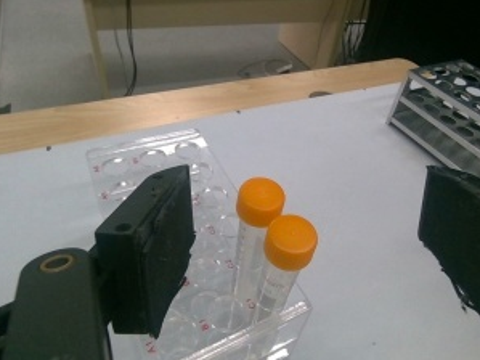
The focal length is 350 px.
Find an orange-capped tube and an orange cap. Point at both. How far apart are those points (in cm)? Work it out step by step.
Orange-capped tube: pixel (260, 201), depth ≈ 15.0 cm
Orange cap: pixel (291, 240), depth ≈ 13.7 cm
Gap in the image plane ≈ 1.9 cm
Depth gap = 15.0 - 13.7 = 1.3 cm
Straight-line distance = √(gap in the image plane² + depth gap²) = √(1.9² + 1.3²) = 2.3 cm
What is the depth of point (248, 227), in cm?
15.7
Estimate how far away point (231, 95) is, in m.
0.476
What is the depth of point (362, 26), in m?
1.778
